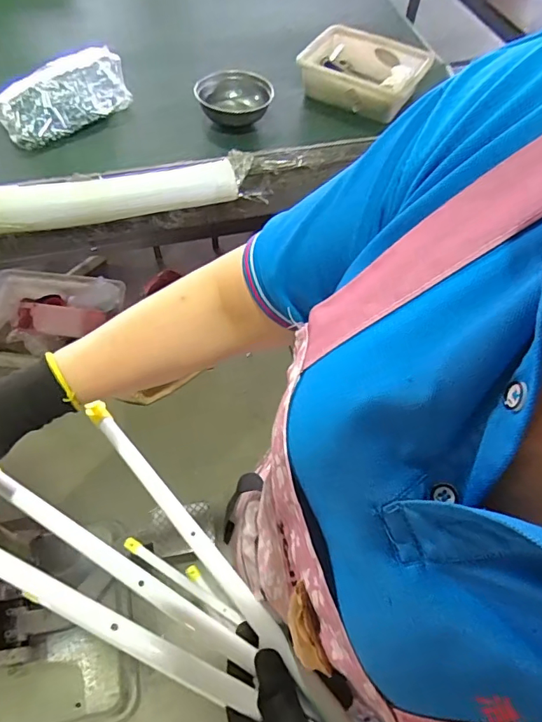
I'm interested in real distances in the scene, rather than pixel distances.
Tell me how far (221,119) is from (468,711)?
40.72 inches

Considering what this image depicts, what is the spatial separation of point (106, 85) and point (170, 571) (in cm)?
99.4

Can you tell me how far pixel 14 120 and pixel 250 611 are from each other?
0.977 metres

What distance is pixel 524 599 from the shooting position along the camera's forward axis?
0.558 ft

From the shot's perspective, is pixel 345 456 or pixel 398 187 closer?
pixel 345 456

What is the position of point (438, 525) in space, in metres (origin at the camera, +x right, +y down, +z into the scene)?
(0.068, 0.067, 0.192)

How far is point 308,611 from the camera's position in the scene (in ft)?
0.847

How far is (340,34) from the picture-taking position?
109.9 centimetres

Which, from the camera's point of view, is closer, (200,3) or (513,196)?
(513,196)

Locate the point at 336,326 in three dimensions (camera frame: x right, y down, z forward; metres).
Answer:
(0.035, -0.018, 0.253)

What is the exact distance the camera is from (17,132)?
2.976 ft

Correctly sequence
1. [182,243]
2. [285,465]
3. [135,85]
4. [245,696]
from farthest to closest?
[182,243]
[135,85]
[245,696]
[285,465]

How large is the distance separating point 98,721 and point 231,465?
80.5 cm

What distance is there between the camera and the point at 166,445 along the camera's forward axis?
5.113 ft

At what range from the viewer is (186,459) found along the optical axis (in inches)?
61.77

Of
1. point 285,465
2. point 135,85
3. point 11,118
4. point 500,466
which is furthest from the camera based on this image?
point 135,85

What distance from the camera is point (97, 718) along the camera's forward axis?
1053 millimetres

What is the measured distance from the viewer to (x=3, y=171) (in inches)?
35.20

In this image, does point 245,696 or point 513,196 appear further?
point 245,696

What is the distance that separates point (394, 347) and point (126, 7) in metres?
1.551

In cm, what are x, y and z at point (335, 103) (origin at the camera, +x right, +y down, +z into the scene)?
(13.9, -56.0, 106.4)

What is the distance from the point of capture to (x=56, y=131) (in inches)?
36.83

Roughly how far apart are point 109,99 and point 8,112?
0.217m
